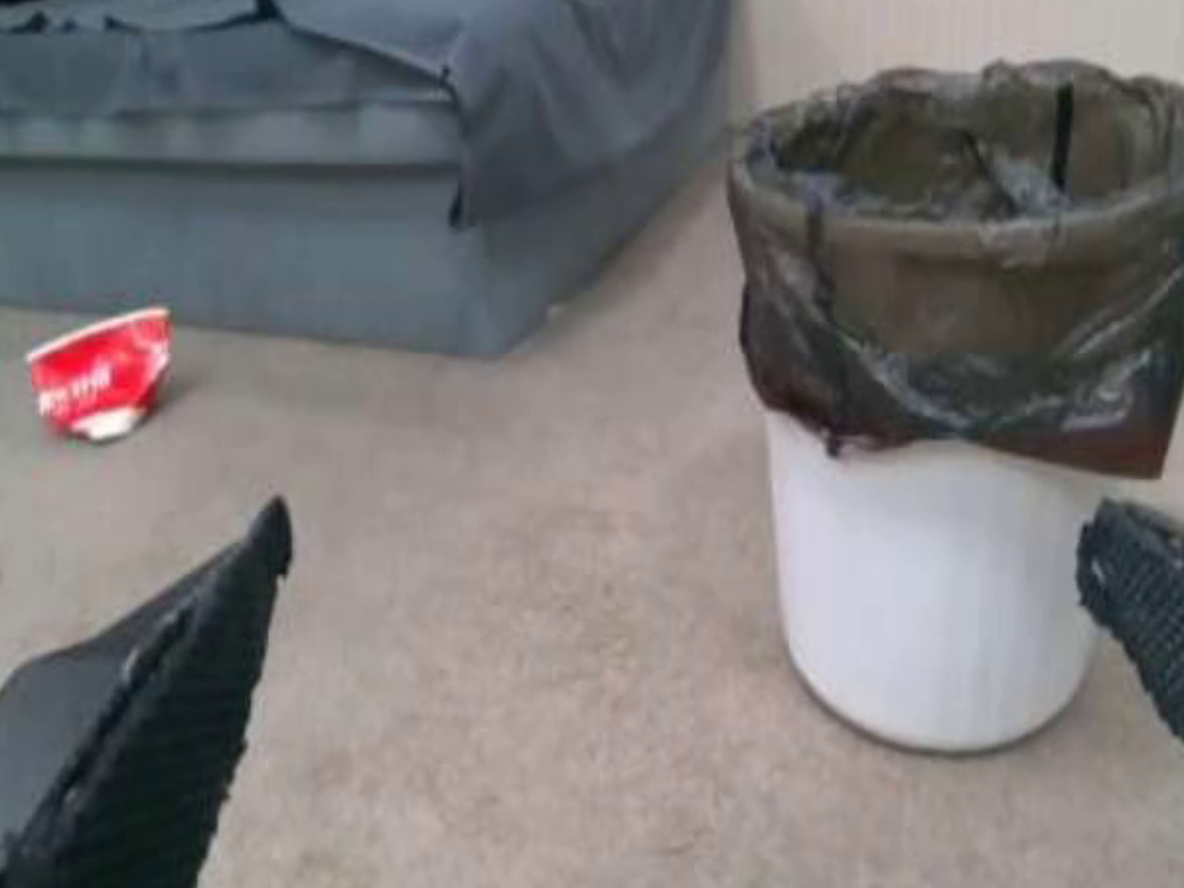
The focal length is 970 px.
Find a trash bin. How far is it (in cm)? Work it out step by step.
Location: (971, 251)
Opposite edges: (768, 420), (1180, 395)
Apparent size = sqrt((1180 - 768)**2 + (420 - 395)**2) = 413 px
Actual size ~ 22.4 cm
Distance = focal length * actual size / apparent size = 970 * 22.4 / 413 = 52.6 cm
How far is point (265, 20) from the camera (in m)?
1.062
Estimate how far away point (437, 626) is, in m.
0.779
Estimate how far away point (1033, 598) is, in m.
0.566
